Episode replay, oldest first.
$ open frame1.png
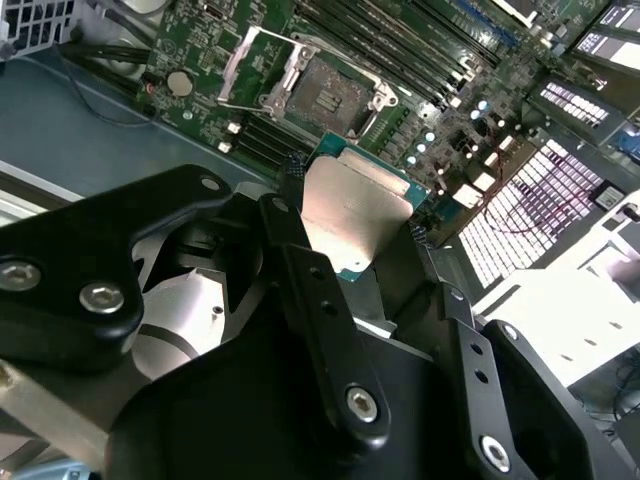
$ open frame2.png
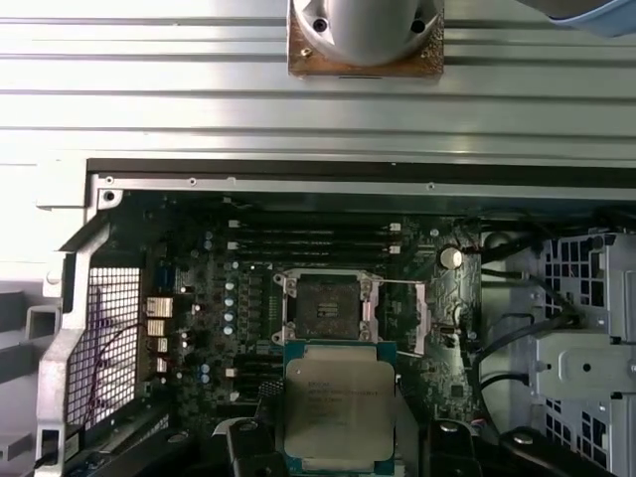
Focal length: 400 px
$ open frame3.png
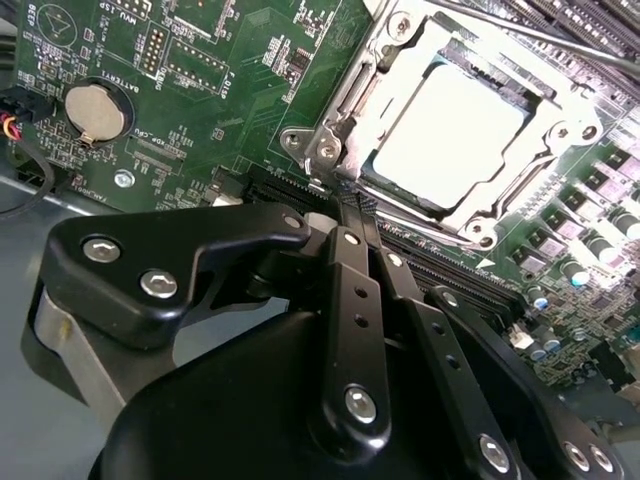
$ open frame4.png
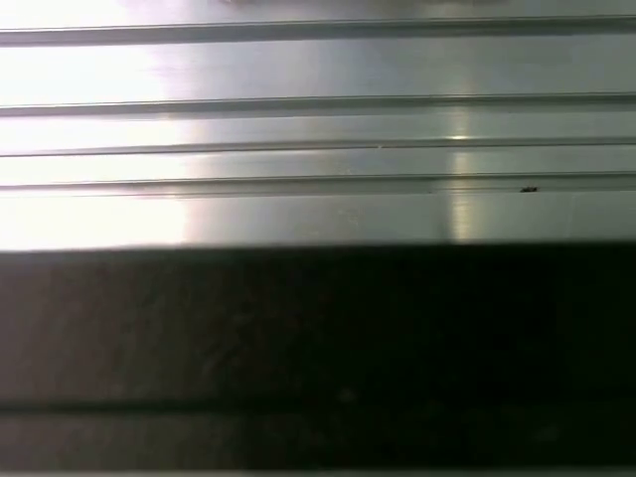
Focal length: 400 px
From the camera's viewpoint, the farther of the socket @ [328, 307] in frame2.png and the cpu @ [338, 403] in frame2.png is the socket.
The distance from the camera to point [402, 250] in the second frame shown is 37.1 centimetres.
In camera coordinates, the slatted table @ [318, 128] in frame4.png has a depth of 20.1 centimetres.
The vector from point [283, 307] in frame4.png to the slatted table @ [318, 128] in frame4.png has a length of 10.7 centimetres.
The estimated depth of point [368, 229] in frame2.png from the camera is 37.1 centimetres.
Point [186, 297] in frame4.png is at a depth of 13.5 centimetres.
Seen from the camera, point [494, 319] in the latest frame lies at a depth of 13.2 centimetres.
